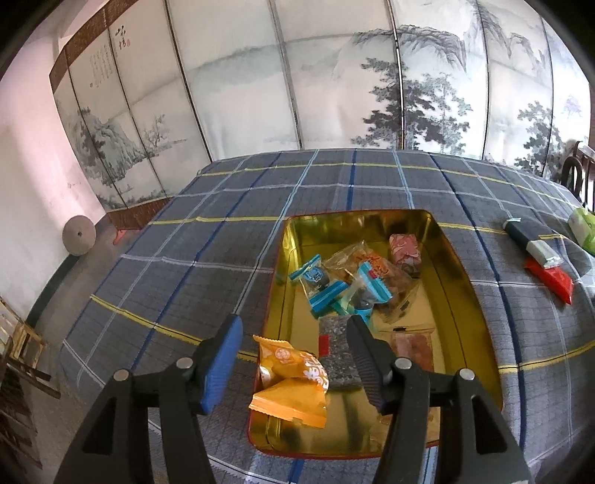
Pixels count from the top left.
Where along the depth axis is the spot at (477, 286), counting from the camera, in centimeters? 19.9
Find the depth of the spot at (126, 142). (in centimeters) 107.7
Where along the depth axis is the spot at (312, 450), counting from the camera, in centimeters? 12.8
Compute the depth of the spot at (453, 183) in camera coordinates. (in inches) 14.3
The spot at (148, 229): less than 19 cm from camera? No.
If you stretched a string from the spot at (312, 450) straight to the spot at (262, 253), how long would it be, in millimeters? 239
